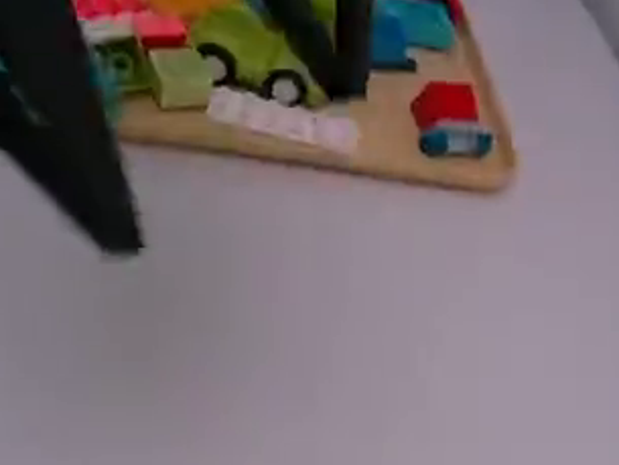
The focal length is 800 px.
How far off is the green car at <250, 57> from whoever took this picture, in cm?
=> Looks like 51 cm.
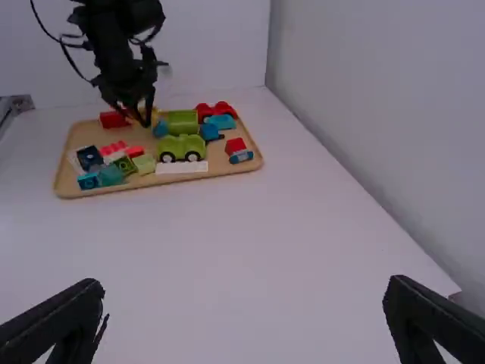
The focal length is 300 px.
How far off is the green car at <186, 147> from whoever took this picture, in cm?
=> Looks like 57 cm.
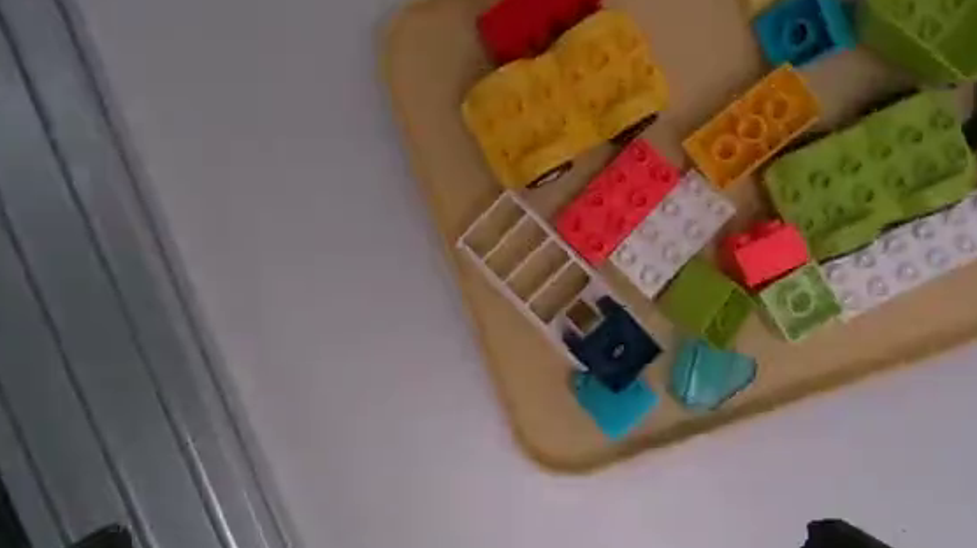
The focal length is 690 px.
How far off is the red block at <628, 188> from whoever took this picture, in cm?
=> Looks like 35 cm.
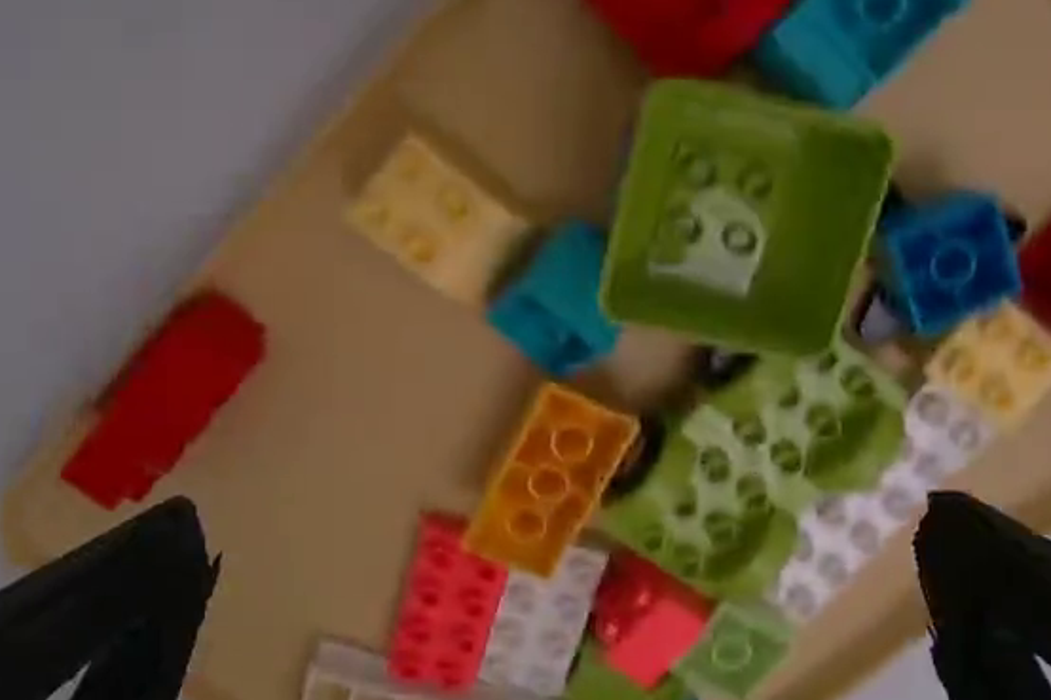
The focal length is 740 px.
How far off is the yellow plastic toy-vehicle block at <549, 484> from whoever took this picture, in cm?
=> Looks like 24 cm.
